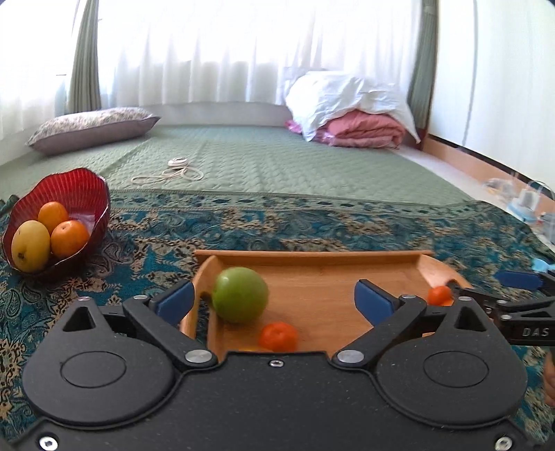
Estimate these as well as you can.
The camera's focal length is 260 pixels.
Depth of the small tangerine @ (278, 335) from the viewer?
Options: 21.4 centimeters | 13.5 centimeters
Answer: 21.4 centimeters
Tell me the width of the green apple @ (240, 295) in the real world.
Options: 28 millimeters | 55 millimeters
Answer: 55 millimeters
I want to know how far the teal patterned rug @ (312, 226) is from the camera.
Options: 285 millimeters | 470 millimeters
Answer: 470 millimeters
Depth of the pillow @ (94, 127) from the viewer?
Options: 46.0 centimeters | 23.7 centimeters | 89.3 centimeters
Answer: 89.3 centimeters
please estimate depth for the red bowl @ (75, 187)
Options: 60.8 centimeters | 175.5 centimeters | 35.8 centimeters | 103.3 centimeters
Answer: 35.8 centimeters
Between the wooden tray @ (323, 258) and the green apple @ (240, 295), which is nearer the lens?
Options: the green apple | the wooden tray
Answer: the green apple
